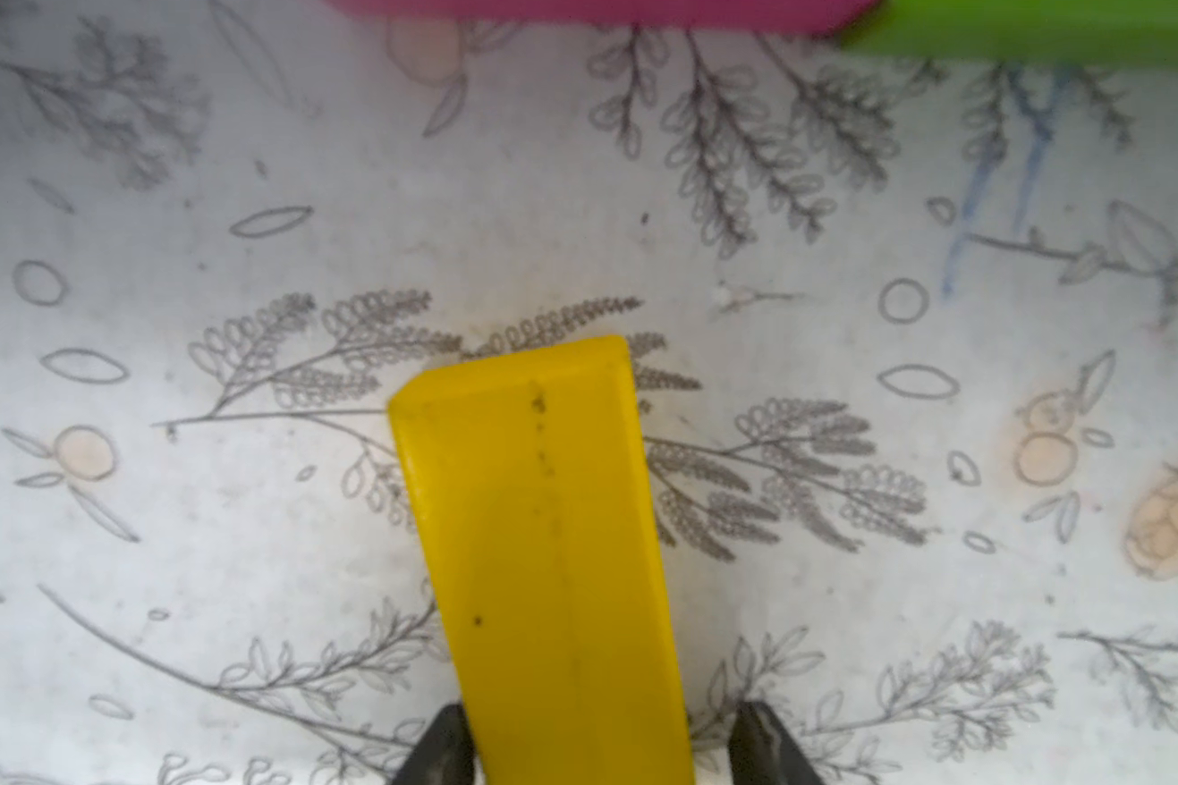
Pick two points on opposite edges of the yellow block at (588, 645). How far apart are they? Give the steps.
Real size ≈ 2.9 cm
Edges: (457, 670), (671, 631)
Apparent size = √((671 − 457)² + (670 − 631)²) = 218 px
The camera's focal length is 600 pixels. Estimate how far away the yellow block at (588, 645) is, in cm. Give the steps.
Distance = focal length × real size / apparent size = 600 × 2.9 / 218 = 8.0 cm
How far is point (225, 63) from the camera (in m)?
0.07
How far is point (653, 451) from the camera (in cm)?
8.8
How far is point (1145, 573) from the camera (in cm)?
9.4
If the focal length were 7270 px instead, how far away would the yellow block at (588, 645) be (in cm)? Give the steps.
Distance = focal length × real size / apparent size = 7270 × 2.9 / 218 = 96.7 cm
